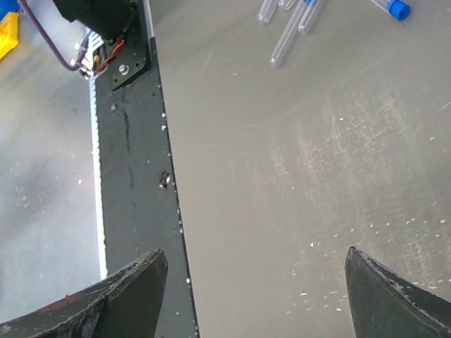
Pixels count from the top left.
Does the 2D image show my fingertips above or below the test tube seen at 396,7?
Below.

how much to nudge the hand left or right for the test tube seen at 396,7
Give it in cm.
11.4 centimeters to the right.

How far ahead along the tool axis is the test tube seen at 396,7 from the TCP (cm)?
25.2 centimeters.

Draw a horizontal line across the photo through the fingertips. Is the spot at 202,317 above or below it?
Below.

